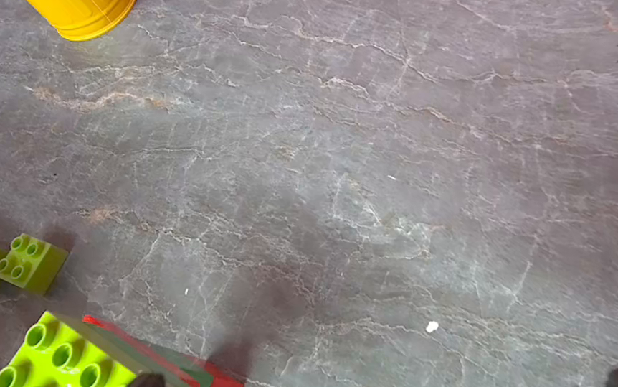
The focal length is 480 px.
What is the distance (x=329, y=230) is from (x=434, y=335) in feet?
0.315

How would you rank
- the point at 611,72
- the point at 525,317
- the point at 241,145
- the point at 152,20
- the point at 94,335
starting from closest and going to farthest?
the point at 94,335, the point at 525,317, the point at 611,72, the point at 241,145, the point at 152,20

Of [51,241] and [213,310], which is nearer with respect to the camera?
[213,310]

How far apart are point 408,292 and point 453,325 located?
0.033 metres

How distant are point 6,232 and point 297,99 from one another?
256 mm

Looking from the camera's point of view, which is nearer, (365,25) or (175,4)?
(365,25)

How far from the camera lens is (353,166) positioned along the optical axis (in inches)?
14.09

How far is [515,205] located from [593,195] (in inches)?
1.97

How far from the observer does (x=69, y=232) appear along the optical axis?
41.9 cm

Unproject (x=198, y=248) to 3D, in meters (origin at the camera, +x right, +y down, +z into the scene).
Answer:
(-0.077, 0.034, 0.375)

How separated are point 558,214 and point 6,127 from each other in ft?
1.605

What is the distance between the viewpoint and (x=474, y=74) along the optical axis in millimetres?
354

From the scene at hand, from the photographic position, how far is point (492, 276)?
0.971 ft

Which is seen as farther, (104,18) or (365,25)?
(104,18)

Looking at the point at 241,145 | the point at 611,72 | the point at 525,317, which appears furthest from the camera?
the point at 241,145

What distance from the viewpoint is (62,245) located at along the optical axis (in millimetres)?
416

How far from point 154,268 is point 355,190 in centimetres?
15.5

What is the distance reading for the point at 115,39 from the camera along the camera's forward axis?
1.653ft

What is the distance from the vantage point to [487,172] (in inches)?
12.67

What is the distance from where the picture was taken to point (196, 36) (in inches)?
18.49

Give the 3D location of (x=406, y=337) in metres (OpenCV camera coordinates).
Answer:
(0.061, 0.080, 0.300)

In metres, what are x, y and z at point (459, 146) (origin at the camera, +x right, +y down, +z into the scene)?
(0.110, -0.033, 0.336)

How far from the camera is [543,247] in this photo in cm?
29.1
